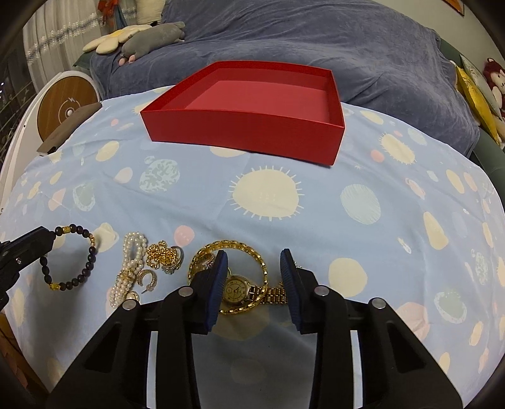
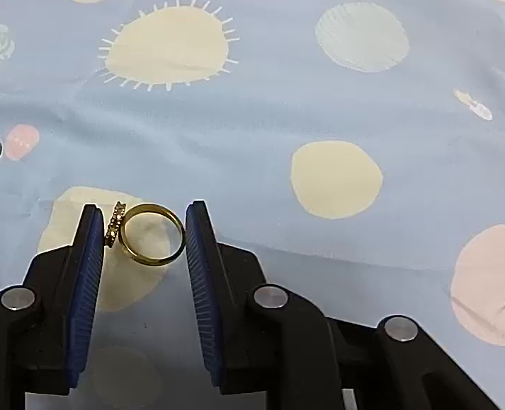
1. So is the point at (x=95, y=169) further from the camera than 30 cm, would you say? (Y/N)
N.
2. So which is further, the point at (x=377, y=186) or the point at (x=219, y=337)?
The point at (x=377, y=186) sits farther back.
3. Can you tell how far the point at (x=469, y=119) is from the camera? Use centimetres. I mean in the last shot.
The depth is 16.9 cm.
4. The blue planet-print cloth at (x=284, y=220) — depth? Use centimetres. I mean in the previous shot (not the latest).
It's 16.1 cm away.
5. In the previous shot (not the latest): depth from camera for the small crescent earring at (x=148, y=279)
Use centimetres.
That's 13.1 cm.
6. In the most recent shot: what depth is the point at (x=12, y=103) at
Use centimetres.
It's 18.5 cm away.
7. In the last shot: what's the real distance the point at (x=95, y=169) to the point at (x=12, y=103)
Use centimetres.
Straight line: 6.6 cm.
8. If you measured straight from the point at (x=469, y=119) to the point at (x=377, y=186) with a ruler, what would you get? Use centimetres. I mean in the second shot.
5.5 cm
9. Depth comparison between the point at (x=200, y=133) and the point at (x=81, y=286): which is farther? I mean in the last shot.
The point at (x=200, y=133).
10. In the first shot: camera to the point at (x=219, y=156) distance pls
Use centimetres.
That's 20.9 cm.
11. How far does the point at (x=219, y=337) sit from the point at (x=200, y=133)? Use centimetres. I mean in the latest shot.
About 10.8 cm.
